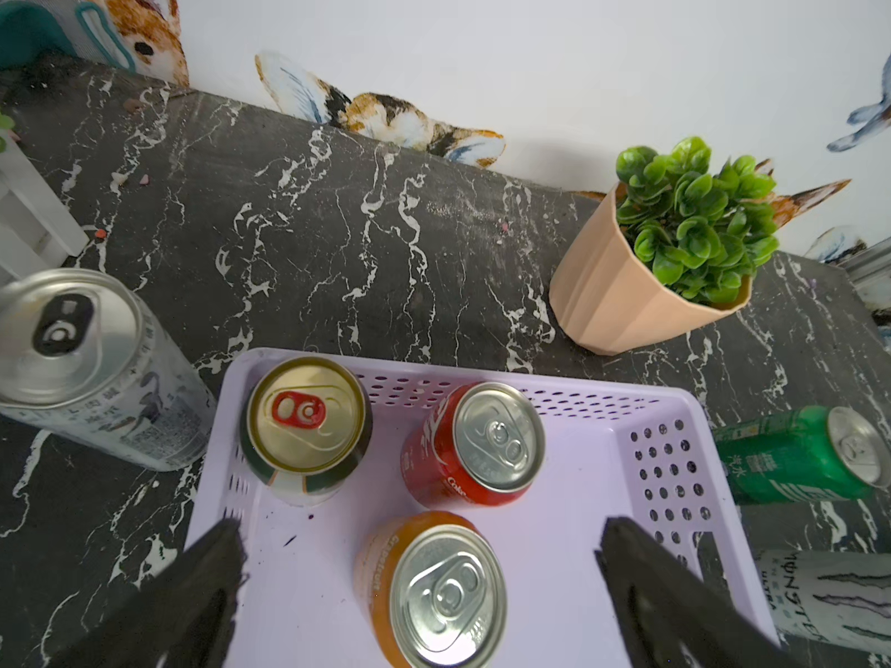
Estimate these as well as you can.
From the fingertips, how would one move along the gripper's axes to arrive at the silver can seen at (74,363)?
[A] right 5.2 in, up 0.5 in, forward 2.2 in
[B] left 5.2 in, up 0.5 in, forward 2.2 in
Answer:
B
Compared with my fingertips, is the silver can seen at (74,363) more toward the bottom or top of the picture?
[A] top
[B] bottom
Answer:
A
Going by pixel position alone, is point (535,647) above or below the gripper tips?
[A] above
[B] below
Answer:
B
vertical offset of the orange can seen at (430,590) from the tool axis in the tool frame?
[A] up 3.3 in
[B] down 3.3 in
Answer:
B
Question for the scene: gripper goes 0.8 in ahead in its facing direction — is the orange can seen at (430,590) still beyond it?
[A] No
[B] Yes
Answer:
B
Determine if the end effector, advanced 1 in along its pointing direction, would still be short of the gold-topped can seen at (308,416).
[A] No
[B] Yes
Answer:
B
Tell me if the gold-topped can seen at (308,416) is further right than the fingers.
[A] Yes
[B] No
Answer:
B
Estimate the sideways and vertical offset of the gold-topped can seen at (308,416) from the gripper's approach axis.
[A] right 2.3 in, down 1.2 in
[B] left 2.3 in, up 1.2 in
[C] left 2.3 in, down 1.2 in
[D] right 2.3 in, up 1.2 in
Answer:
C
